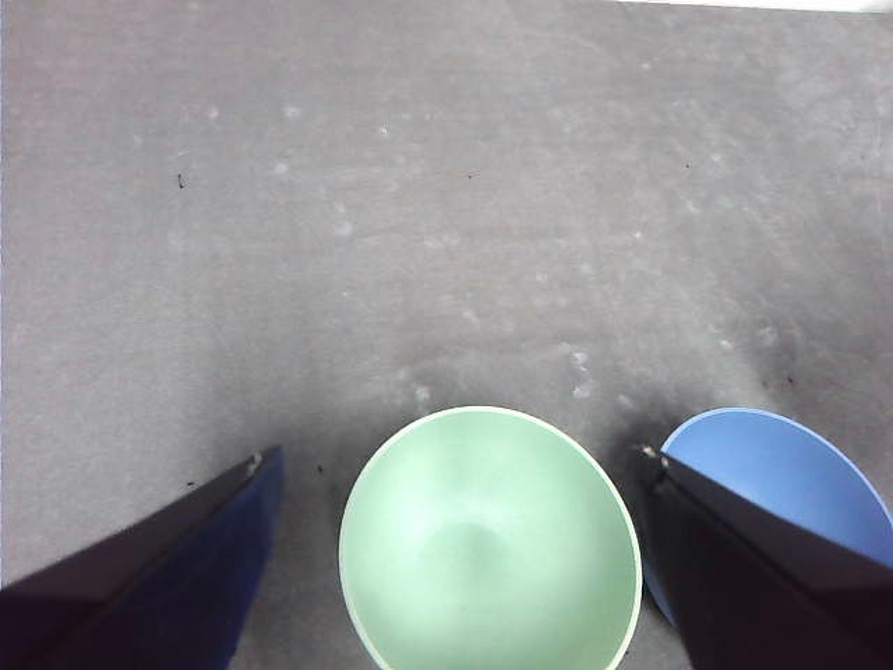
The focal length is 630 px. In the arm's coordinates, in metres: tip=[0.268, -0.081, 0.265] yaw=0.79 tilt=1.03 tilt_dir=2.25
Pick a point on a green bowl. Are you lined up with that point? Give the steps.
Green bowl: pixel (489, 547)
Spot straight below the gripper: (383, 655)
Error right in the image ~ 0.063 m
Error up in the image ~ 0.070 m
Image right, in the arm's axes = (cos(yaw), sin(yaw)) = (cos(0.79), sin(0.79)) = (0.704, 0.710)
Image up, in the arm's axes = (-sin(yaw), cos(yaw)) = (-0.710, 0.704)
Move = error right * image right + error up * image up = 0.063 * (0.704, 0.710) + 0.070 * (-0.710, 0.704) = (-0.005, 0.094) m
New position = tip + move = (0.268, -0.081) + (-0.005, 0.094) = (0.263, 0.013) m
Length of the move = sqrt((-0.005)**2 + 0.094**2) = 0.094 m
Lined up (within 0.02 m)? 0.094 >= 0.02, so no
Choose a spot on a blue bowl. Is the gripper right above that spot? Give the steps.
Blue bowl: pixel (755, 452)
Spot straight below the gripper: (383, 655)
Error right in the image ~ 0.231 m
Error up in the image ~ 0.128 m
Image right, in the arm's axes = (cos(yaw), sin(yaw)) = (cos(0.79), sin(0.79)) = (0.704, 0.710)
Image up, in the arm's axes = (-sin(yaw), cos(yaw)) = (-0.710, 0.704)
Move = error right * image right + error up * image up = 0.231 * (0.704, 0.710) + 0.128 * (-0.710, 0.704) = (0.072, 0.254) m
New position = tip + move = (0.268, -0.081) + (0.072, 0.254) = (0.340, 0.173) m
Length of the move = sqrt(0.072**2 + 0.254**2) = 0.264 m
Lined up (within 0.02 m)? 0.264 >= 0.02, so no
